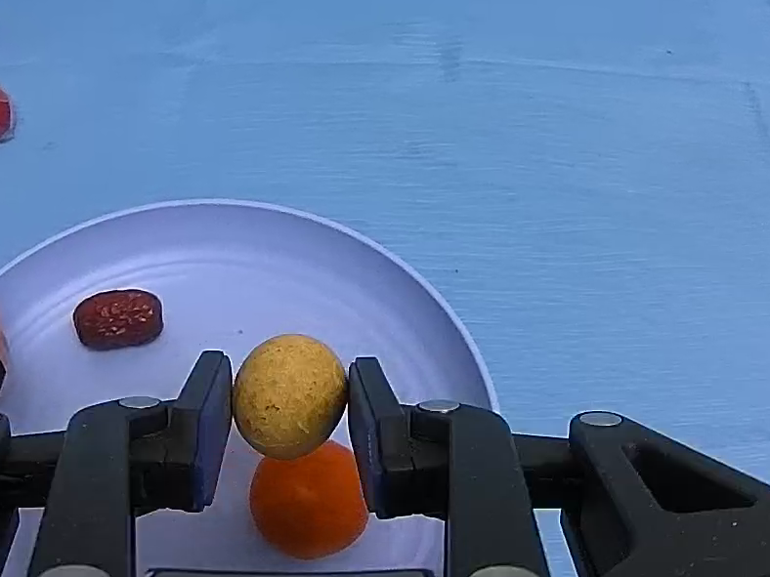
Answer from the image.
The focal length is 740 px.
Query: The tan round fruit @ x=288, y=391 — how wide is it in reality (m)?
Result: 0.024 meters or so.
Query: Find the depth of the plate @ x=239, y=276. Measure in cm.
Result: It's 28.4 centimeters away.
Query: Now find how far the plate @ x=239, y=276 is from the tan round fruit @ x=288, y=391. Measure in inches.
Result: approx 6.0 inches
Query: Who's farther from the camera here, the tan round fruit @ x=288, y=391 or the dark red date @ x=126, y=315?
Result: It would be the dark red date.
